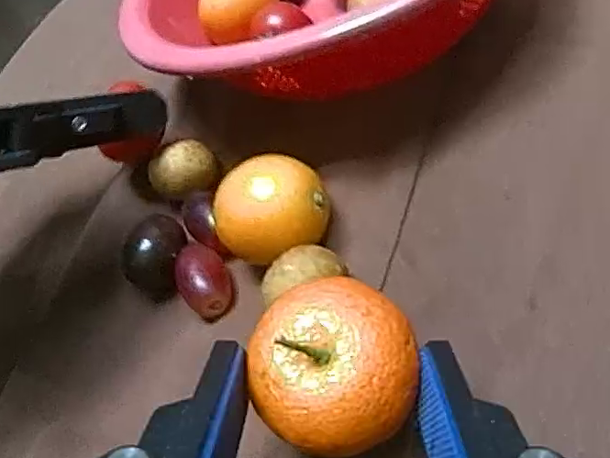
how wide the orange at x=329, y=354 is? (in millimetres) Leave out the unit.
36

Depth to the orange at x=329, y=354, please. (in millimetres) Leave out the unit.
108

